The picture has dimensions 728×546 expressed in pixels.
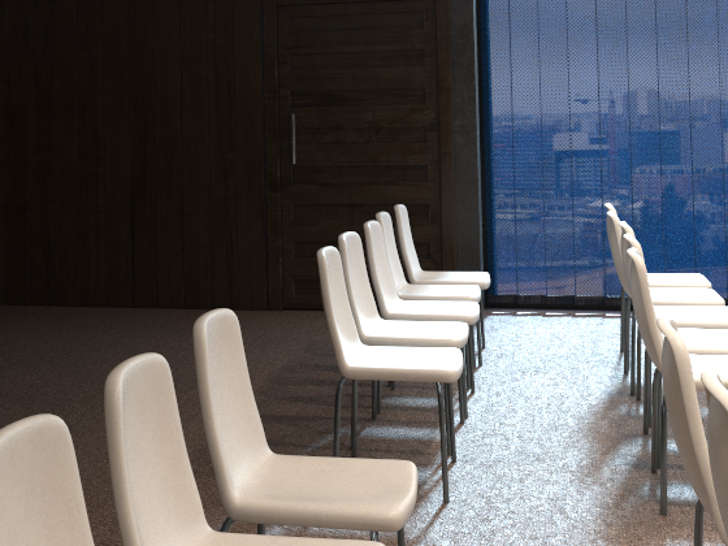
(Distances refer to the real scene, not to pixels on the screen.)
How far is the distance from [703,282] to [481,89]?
2603 millimetres

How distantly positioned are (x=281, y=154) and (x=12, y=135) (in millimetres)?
2213

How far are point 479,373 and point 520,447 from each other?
56.8 inches

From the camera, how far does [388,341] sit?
5.05m

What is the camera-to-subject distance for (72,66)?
8.70 m

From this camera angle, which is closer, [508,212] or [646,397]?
[646,397]

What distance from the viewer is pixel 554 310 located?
8676 millimetres

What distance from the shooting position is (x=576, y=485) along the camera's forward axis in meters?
4.63

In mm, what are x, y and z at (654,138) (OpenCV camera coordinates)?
(2073, -972, 8339)

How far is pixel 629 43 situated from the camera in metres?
8.23

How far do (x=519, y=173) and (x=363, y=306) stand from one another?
3.44m

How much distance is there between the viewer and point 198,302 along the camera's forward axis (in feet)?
28.8

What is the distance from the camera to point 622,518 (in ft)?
14.0

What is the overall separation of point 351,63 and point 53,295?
2987 mm

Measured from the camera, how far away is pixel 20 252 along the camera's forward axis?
897 centimetres

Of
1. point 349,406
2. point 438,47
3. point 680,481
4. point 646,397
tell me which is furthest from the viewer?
point 438,47

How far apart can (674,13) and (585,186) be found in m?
1.39

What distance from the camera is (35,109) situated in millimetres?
8794

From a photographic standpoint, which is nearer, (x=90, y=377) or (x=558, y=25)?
(x=90, y=377)

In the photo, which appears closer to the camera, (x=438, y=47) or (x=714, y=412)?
(x=714, y=412)

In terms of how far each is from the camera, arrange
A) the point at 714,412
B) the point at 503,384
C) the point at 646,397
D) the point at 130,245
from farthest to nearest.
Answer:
the point at 130,245 > the point at 503,384 > the point at 646,397 > the point at 714,412

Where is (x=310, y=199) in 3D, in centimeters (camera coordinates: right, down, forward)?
(-40, -55, 857)

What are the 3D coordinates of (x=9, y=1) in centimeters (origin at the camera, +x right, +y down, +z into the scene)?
(-283, -214, 871)
